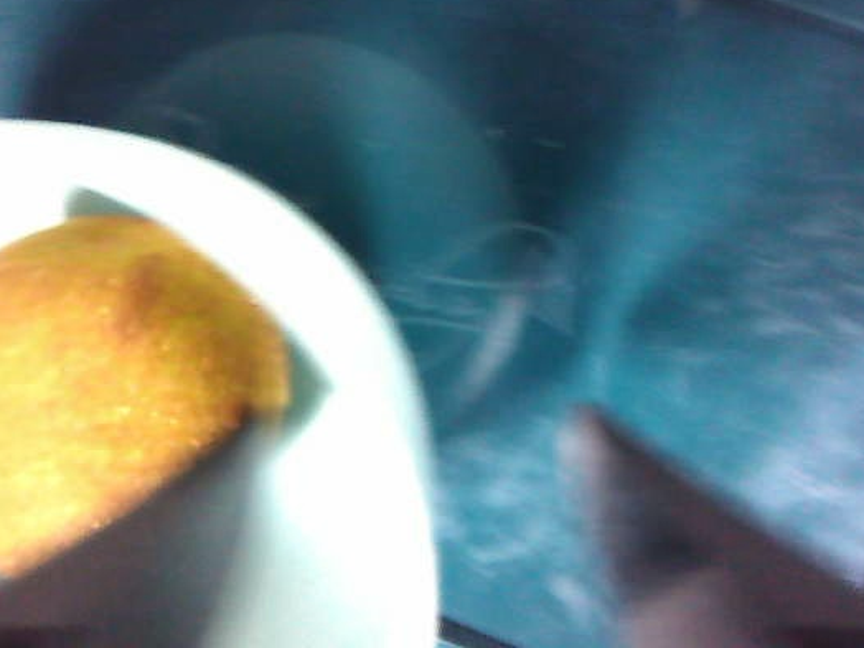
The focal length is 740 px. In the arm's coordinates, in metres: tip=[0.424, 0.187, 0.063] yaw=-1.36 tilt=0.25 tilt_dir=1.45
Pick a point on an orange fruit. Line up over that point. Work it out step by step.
Orange fruit: at (101, 355)
Spot straight below the gripper: (426, 428)
Gap right in the picture: about -0.042 m
Gap up in the picture: about 0.019 m
Picture right, in the arm's axes = (cos(yaw), sin(yaw)) = (cos(-1.36), sin(-1.36)) = (0.209, -0.978)
Picture up, in the arm's axes = (-sin(yaw), cos(yaw)) = (0.978, 0.209)
Move = gap right * picture right + gap up * picture up = -0.042 * (0.209, -0.978) + 0.019 * (0.978, 0.209) = (0.010, 0.045) m
Goal = tip + move = (0.424, 0.187) + (0.010, 0.045) = (0.434, 0.232) m
Length of the move = sqrt(0.010^2 + 0.045^2) = 0.046 m
Lined up to begin with (within 0.02 m)? 0.046 >= 0.02, so no
